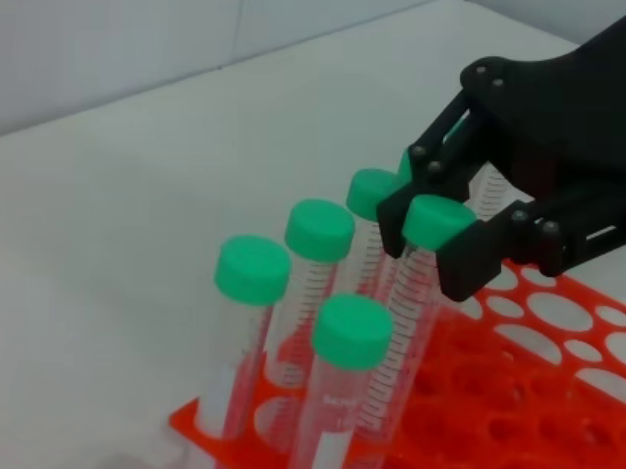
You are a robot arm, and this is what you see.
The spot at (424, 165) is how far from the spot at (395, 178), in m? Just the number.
0.027
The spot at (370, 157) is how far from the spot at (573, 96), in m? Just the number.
0.311
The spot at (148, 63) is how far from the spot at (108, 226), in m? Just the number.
0.177
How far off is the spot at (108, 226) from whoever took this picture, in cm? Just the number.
46.1
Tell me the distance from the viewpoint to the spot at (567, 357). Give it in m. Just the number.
0.386
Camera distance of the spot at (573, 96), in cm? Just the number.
29.1
